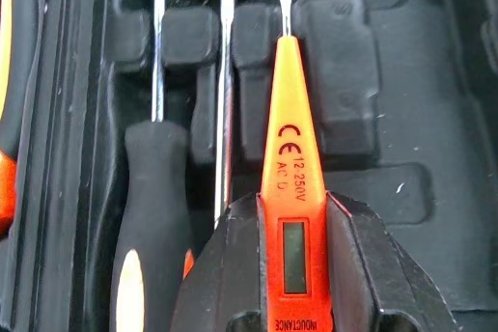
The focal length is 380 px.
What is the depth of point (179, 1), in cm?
12.5
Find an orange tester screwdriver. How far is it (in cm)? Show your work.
Location: (293, 196)
Edges: (260, 193), (325, 191)
Apparent size = sqrt((325 - 260)^2 + (193 - 191)^2) = 65 px
True size: about 1.6 cm
Depth = focal length * true size / apparent size = 380 * 1.6 / 65 = 9.4 cm
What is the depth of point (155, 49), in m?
0.11
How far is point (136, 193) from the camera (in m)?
0.10
